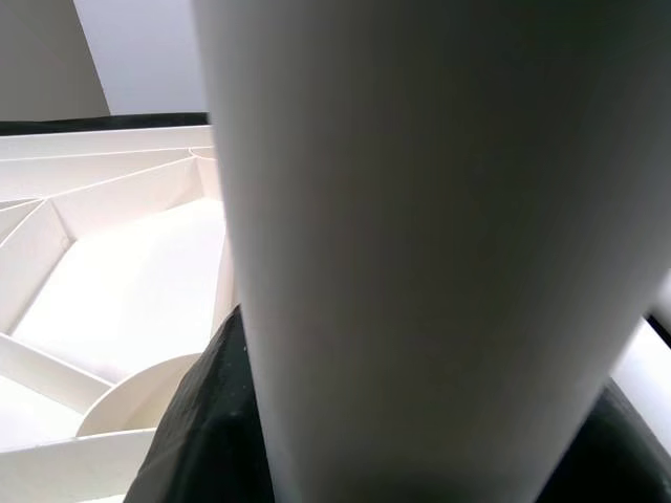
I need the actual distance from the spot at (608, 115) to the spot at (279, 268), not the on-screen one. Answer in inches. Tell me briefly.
Around 1.6 inches.
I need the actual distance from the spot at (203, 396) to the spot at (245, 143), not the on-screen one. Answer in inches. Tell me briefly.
Somewhere around 1.4 inches.
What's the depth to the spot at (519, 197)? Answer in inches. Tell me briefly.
1.7 inches, roughly.
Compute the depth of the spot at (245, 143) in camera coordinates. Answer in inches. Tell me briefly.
Approximately 2.1 inches.
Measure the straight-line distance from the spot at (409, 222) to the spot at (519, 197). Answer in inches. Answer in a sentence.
My estimate is 0.5 inches.
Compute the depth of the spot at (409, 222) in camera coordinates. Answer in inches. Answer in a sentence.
It's roughly 1.8 inches from the lens.
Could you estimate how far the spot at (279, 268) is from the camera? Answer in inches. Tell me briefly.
Approximately 2.2 inches.
